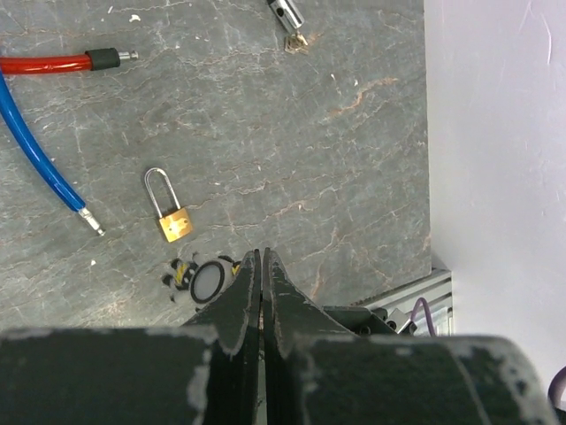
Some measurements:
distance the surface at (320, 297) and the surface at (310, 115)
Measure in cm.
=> about 24.3 centimetres
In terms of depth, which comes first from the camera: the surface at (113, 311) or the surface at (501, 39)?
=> the surface at (113, 311)
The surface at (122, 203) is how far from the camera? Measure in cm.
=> about 35.5 centimetres
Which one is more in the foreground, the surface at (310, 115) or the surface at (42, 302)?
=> the surface at (42, 302)
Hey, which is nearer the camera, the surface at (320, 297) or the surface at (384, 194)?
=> the surface at (320, 297)
